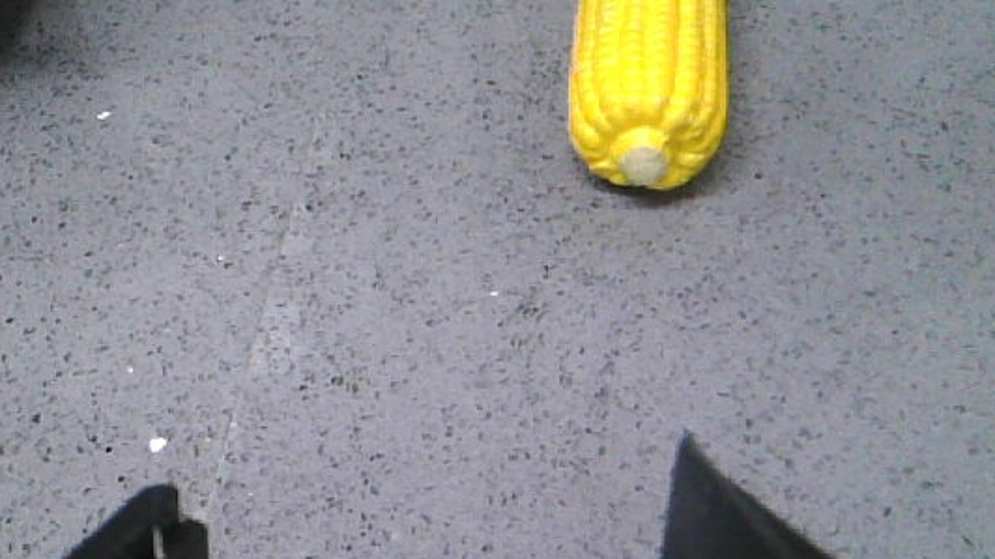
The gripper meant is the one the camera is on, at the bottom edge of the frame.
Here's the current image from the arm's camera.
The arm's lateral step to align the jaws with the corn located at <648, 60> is 67 mm right.
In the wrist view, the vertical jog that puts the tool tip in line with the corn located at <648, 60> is 39 mm up.
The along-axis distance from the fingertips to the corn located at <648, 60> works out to 188 mm.
